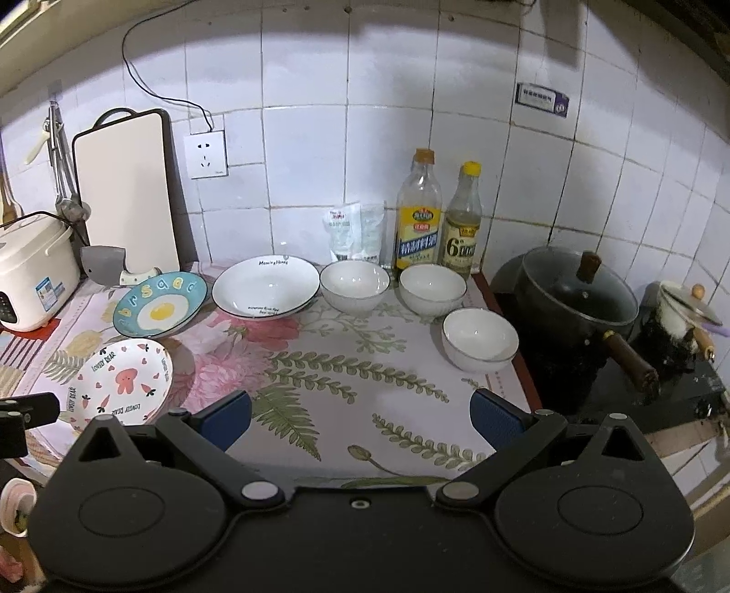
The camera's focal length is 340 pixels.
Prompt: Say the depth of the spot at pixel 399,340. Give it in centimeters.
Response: 53.9 centimeters

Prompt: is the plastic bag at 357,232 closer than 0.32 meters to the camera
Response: no

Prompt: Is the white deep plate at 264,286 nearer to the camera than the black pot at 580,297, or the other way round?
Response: the black pot

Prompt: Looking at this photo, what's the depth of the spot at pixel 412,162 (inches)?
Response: 22.6 inches

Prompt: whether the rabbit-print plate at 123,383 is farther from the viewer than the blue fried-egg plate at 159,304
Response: no

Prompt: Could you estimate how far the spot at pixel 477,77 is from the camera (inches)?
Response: 18.2 inches

